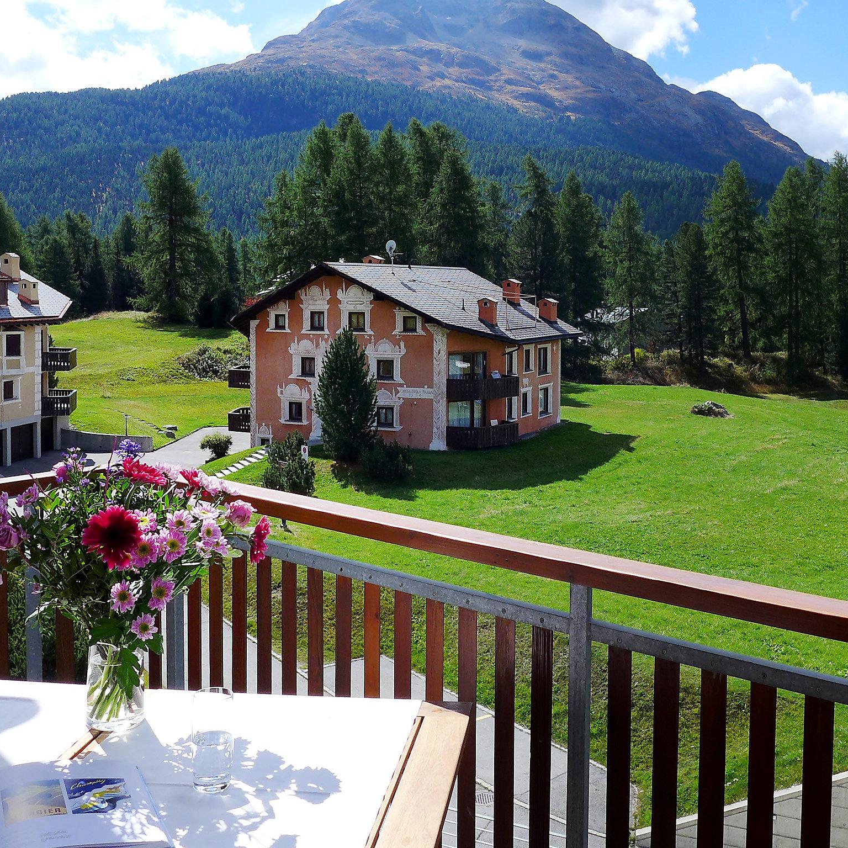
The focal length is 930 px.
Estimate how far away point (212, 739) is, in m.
1.61
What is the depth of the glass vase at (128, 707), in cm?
178.3
